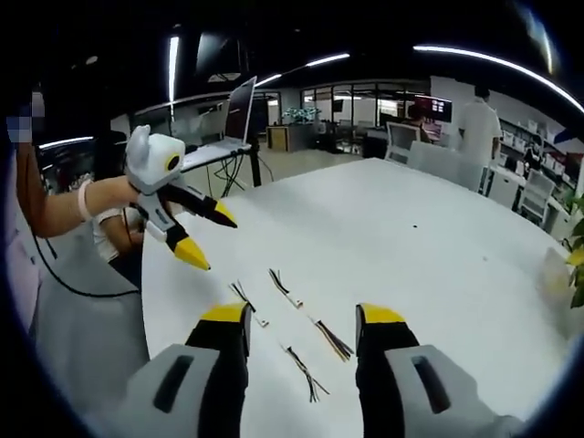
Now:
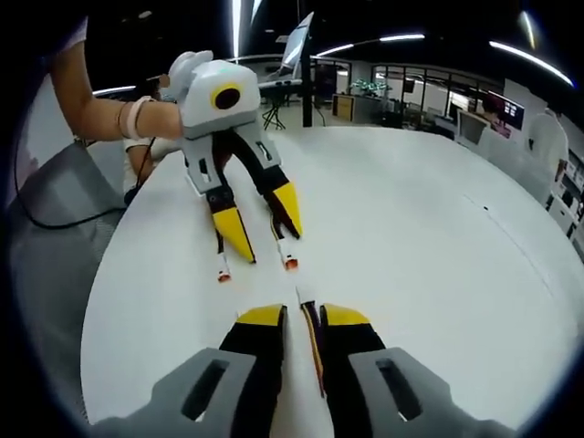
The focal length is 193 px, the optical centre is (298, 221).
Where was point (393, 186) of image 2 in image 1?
[342, 233]
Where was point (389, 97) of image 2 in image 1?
[319, 119]
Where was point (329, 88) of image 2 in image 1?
[262, 120]
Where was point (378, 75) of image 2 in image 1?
[307, 99]
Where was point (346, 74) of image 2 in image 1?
[276, 103]
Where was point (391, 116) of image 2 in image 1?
[324, 138]
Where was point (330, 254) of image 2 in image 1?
[317, 292]
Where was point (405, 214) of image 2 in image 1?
[354, 253]
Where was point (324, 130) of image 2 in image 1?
[273, 185]
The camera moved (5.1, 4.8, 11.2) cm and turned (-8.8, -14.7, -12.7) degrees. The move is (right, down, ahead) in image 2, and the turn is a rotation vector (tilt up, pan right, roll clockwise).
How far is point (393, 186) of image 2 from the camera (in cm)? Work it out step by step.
In image 1: (342, 233)
Lens distortion: too large to triangulate
Depth by eye ≈ 25.8 cm
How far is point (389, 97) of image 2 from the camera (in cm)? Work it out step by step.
In image 1: (319, 119)
Lens distortion: too large to triangulate
Depth by eye ≈ 402.7 cm
